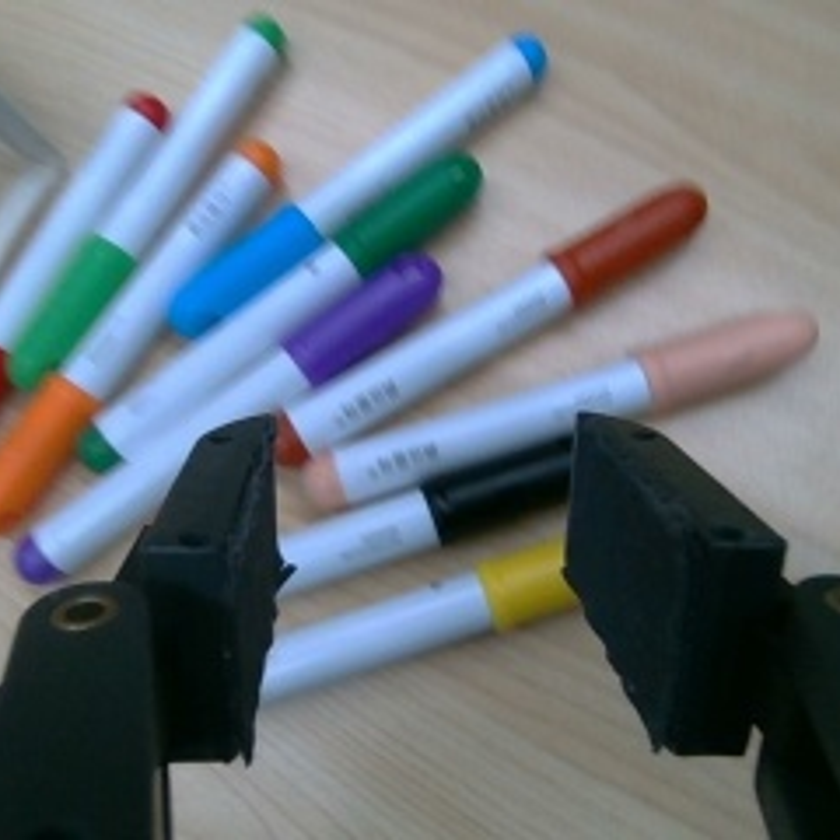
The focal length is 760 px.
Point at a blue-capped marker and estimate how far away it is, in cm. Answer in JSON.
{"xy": [502, 78], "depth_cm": 22.2}
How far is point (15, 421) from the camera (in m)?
0.217
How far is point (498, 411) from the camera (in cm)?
19.5
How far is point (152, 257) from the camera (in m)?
0.213
